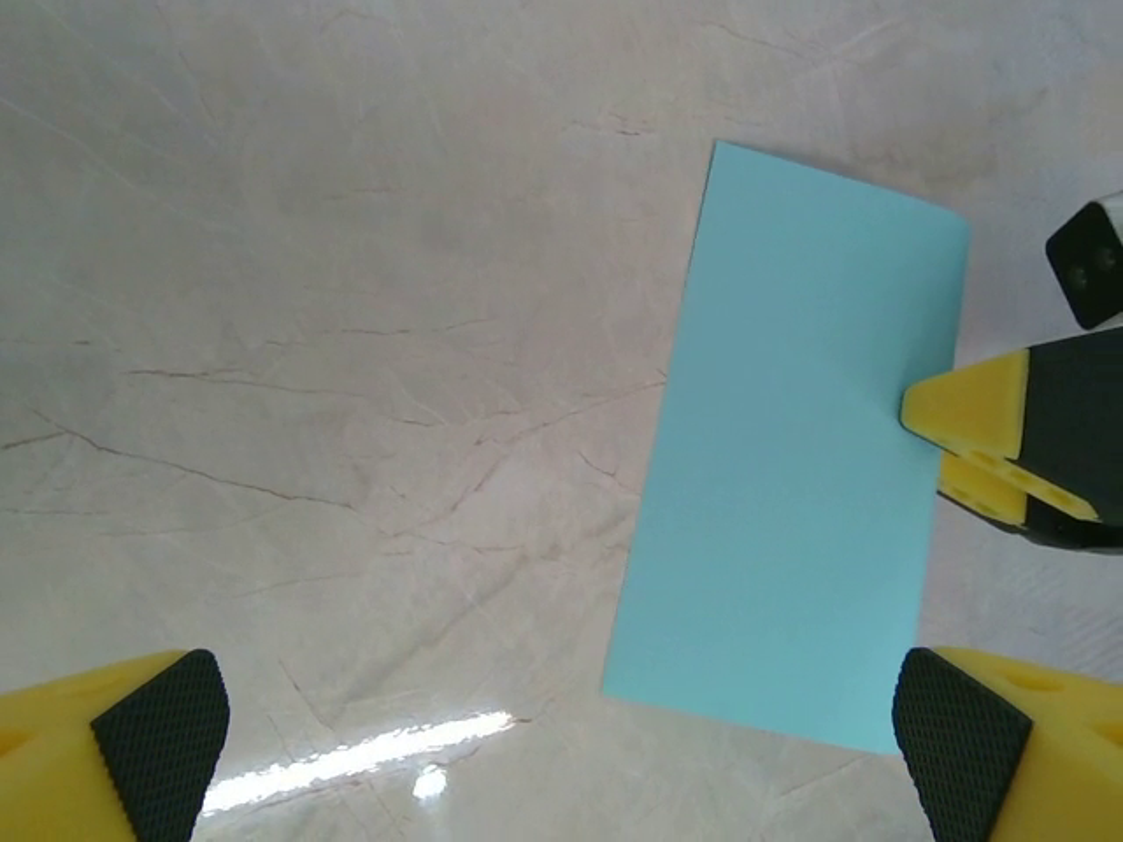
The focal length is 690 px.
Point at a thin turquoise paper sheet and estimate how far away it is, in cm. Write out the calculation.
Position in the image: (769, 613)
Endpoints: (747, 724), (860, 183)
Apparent span = √((860 − 747)² + (724 − 183)²) = 553 px
Real span ≈ 20.7 cm
Distance = focal length × real span / apparent span = 690 × 20.7 / 553 = 25.8 cm
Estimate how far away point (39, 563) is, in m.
0.129
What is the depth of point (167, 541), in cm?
14.2
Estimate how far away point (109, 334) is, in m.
0.135
